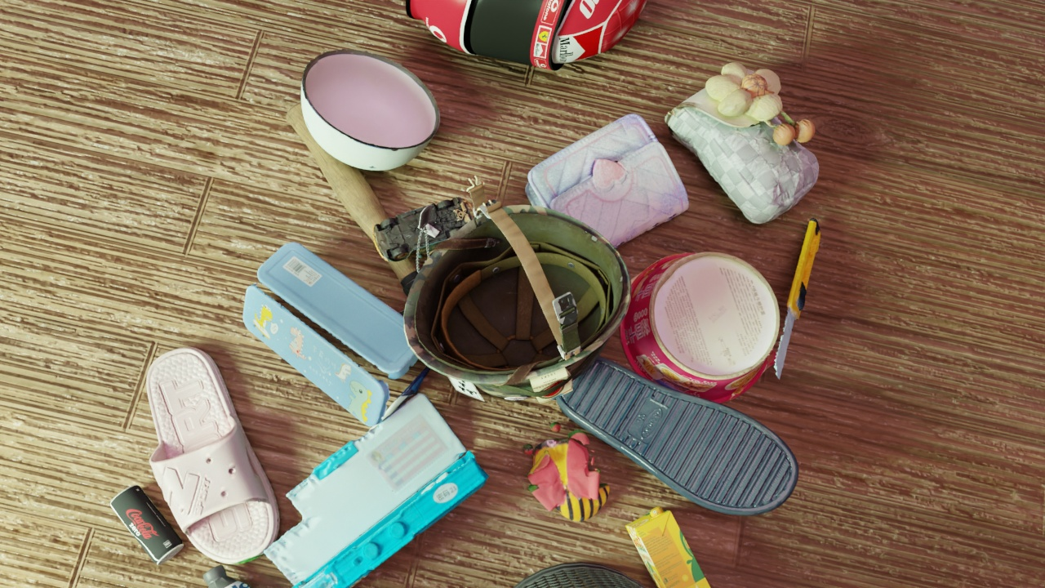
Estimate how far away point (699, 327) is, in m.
0.779
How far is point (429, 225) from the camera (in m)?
0.789
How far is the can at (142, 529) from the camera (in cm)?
76.5
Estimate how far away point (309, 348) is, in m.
0.757
